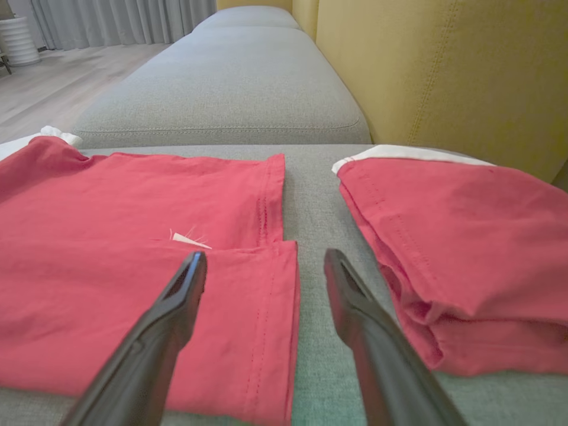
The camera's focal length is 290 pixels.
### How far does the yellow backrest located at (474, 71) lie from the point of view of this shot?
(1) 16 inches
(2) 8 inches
1

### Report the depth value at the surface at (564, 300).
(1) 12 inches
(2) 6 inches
2

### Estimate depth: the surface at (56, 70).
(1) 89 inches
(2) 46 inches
1

